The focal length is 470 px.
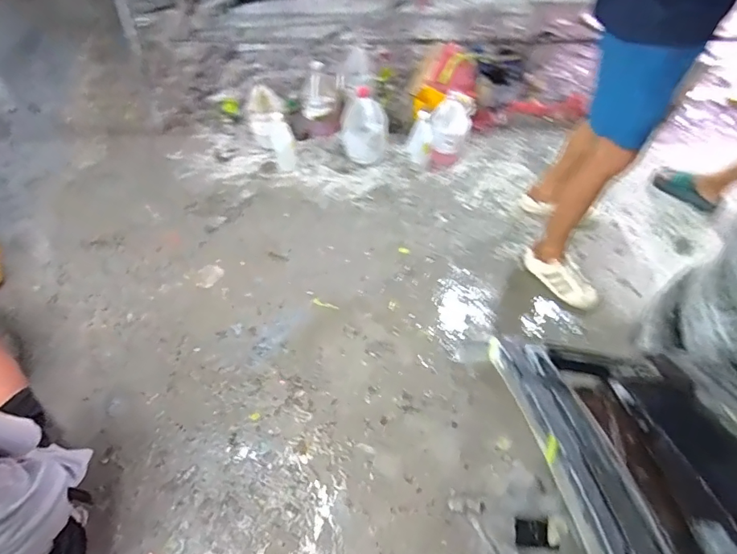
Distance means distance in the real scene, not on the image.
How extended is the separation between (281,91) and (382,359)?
1392 millimetres

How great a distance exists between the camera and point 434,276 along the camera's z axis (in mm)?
1724

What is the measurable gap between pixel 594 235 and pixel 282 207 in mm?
1206

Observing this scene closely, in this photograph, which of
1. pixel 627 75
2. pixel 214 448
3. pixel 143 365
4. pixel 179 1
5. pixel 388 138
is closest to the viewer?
pixel 627 75

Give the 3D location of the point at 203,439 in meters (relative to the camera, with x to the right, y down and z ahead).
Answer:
(-0.501, 0.492, 1.436)

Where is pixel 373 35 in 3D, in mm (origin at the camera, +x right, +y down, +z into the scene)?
(24, -1117, 2188)

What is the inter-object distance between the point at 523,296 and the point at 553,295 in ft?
0.34

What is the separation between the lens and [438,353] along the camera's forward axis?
159.1cm

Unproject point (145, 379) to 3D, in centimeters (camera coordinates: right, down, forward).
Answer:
(-72.2, 33.2, 153.1)

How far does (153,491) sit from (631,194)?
2.02 metres

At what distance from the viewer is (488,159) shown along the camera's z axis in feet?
6.65

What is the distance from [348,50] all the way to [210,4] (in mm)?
933

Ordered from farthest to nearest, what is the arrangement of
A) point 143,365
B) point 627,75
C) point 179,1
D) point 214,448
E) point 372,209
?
point 179,1 > point 372,209 > point 143,365 > point 214,448 > point 627,75

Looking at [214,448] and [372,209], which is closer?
[214,448]

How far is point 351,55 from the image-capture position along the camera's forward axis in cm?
208.0

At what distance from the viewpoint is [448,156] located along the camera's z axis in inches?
75.92

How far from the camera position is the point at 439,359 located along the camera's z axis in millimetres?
1583

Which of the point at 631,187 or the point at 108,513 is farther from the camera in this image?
the point at 631,187

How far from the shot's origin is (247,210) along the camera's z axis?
186.3 centimetres

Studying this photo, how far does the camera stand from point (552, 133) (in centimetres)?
214.4

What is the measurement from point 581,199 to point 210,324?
4.163 ft

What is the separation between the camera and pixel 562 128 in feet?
7.03

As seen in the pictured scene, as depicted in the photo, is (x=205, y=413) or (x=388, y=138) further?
(x=388, y=138)
